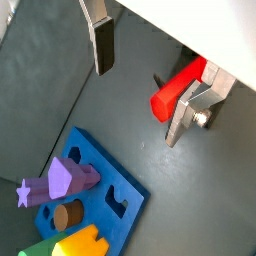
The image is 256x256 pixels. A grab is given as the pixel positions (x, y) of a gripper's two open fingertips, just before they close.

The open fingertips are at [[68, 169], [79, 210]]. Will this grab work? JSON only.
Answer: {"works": false, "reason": "finger_hits_object"}

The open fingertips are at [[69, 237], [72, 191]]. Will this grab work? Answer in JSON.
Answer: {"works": true}

